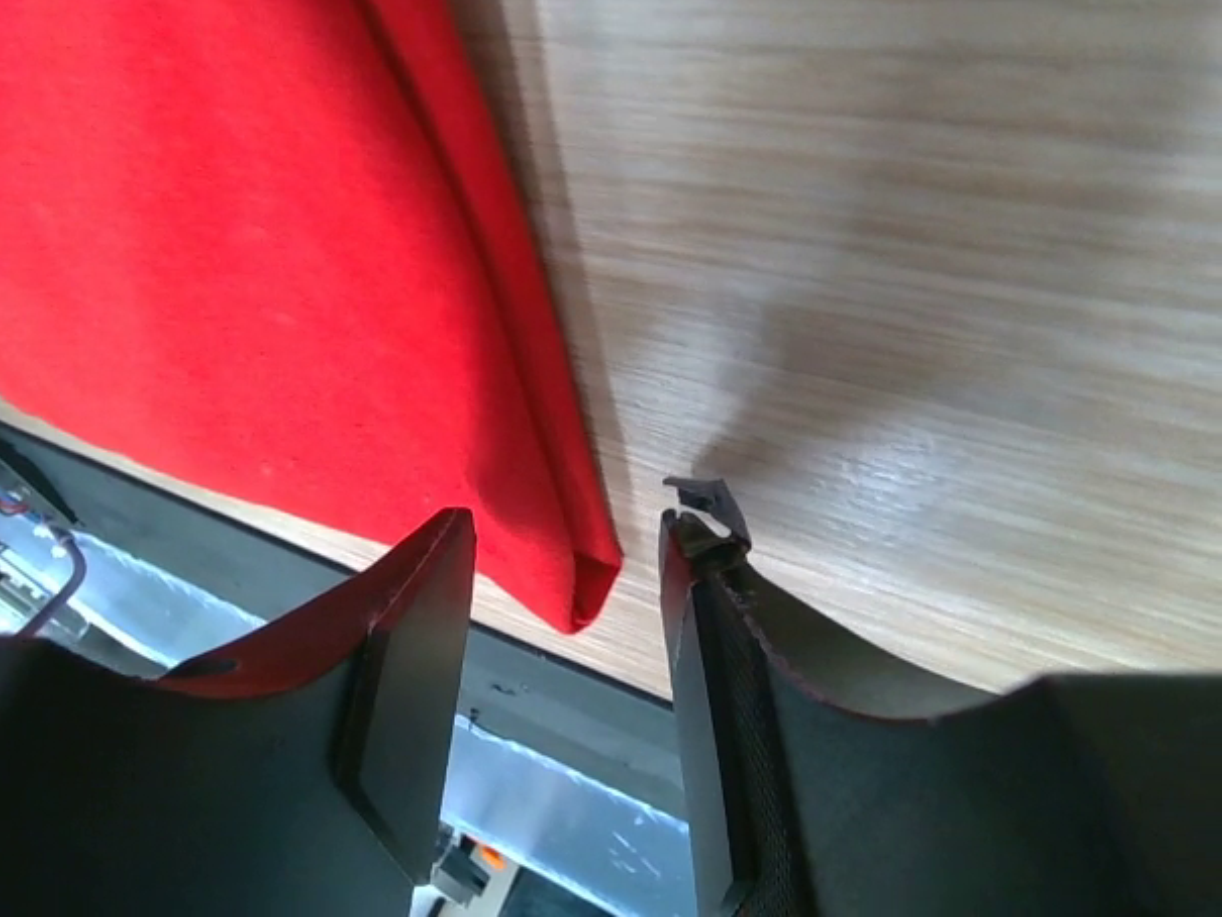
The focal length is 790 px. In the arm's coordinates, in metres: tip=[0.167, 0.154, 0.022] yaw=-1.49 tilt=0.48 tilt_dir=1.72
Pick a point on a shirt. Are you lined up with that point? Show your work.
Shirt: at (192, 211)
Going straight down, the gripper lands at: (579, 501)
Error right in the image ≈ -0.066 m
Error up in the image ≈ 0.051 m
Image right, in the arm's axes = (cos(yaw), sin(yaw)) = (cos(-1.49), sin(-1.49)) = (0.081, -0.997)
Image up, in the arm's axes = (-sin(yaw), cos(yaw)) = (0.997, 0.081)
Move = error right × image right + error up × image up = -0.066 × (0.081, -0.997) + 0.051 × (0.997, 0.081) = (0.046, 0.070) m
Target = tip + move = (0.167, 0.154) + (0.046, 0.070) = (0.213, 0.224) m
Length of the move = √(0.046² + 0.070²) = 0.084 m
Lined up (within 0.02 m)? 0.084 ≥ 0.02, so no
